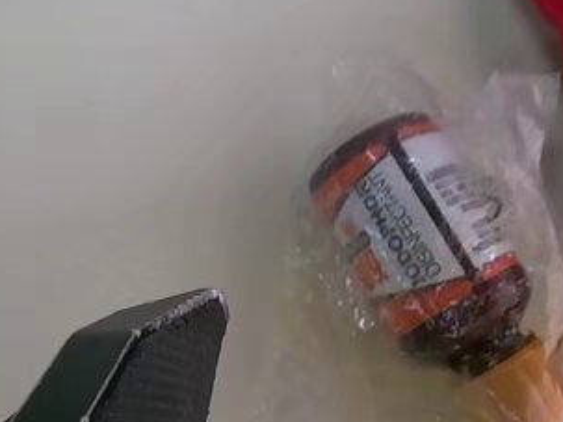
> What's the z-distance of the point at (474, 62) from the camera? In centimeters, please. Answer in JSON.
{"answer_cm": 17.6}
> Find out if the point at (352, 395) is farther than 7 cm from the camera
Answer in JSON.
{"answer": true}
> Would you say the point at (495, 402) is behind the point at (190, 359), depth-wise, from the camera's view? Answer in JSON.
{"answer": true}
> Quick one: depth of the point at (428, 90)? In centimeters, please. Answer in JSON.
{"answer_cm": 17.3}
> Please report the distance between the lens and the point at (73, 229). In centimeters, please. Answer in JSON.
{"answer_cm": 15.9}
